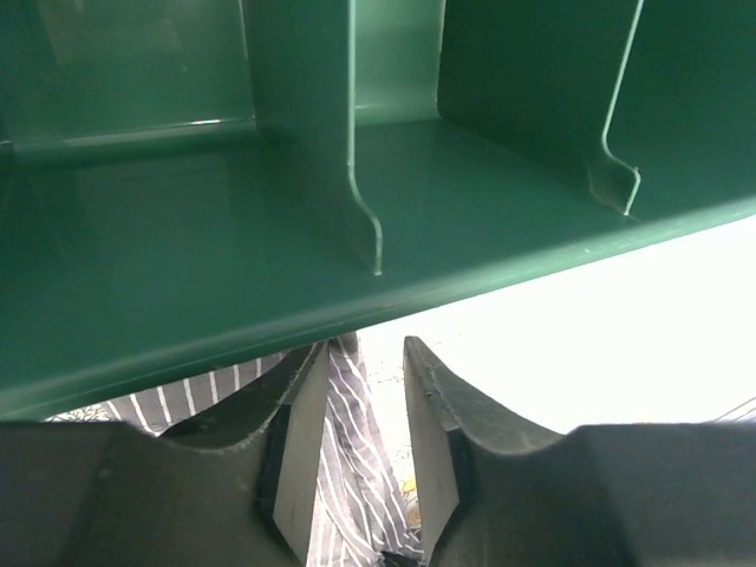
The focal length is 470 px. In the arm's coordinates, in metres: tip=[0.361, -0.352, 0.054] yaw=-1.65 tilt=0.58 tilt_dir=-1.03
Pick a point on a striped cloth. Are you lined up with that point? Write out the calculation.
Striped cloth: pixel (358, 516)
Spot straight below the gripper: (326, 298)
Offset right in the picture ≈ 0.008 m
Offset up in the picture ≈ -0.131 m
Picture right, in the arm's axes = (cos(yaw), sin(yaw)) = (cos(-1.65), sin(-1.65)) = (-0.079, -0.997)
Picture up, in the arm's axes = (-sin(yaw), cos(yaw)) = (0.997, -0.079)
Move = offset right × picture right + offset up × picture up = 0.008 × (-0.079, -0.997) + (-0.131) × (0.997, -0.079) = (-0.131, 0.002) m
Target = tip + move = (0.361, -0.352) + (-0.131, 0.002) = (0.230, -0.350) m
Length of the move = √((-0.131)² + 0.002²) = 0.131 m
Lined up (within 0.02 m)? 0.131 ≥ 0.02, so no
